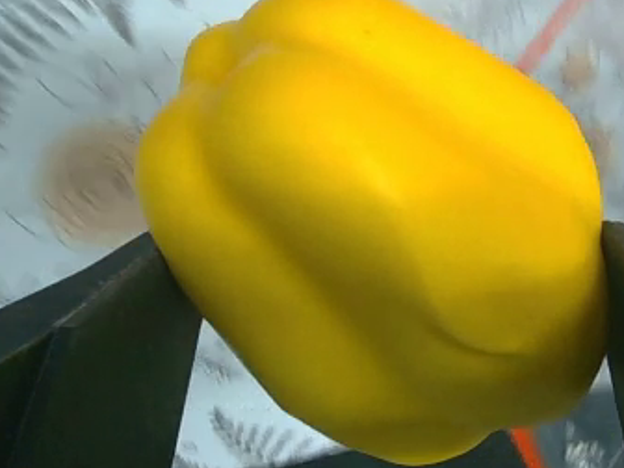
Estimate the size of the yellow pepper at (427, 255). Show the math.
Real size ≈ 8.7 cm
Edge pixels: (167, 104), (603, 357)
Size in pixels = √((603 - 167)² + (357 - 104)²) = 504 px
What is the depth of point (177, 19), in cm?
22.2
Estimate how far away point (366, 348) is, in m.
0.114
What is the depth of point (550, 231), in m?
0.117
